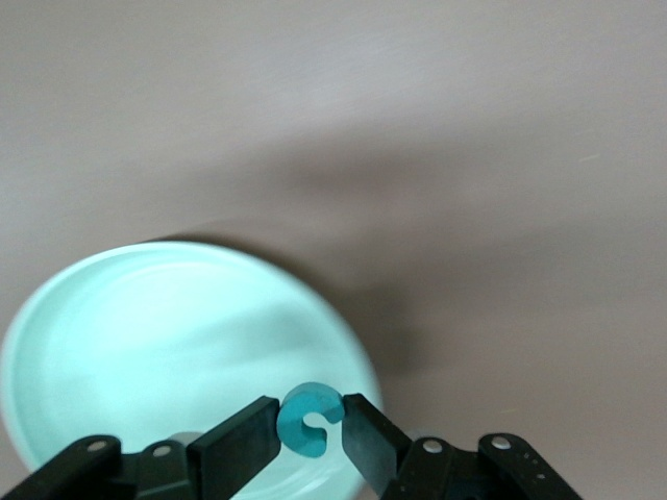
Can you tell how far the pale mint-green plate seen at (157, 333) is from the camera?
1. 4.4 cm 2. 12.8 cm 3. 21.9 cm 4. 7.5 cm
3
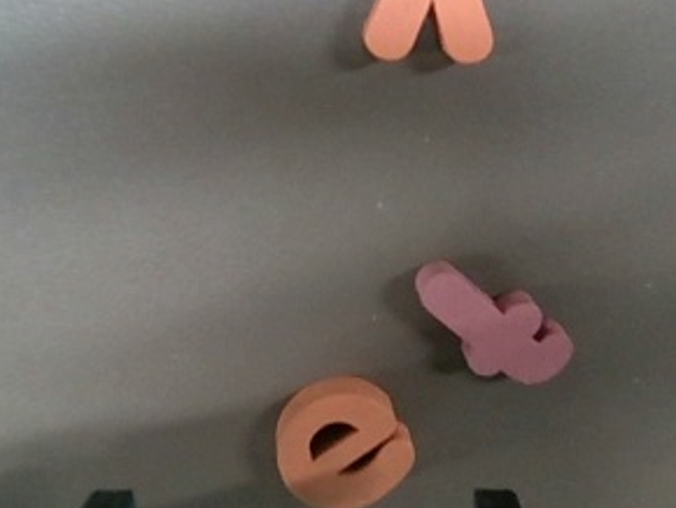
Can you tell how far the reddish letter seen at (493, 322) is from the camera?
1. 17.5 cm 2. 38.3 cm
1
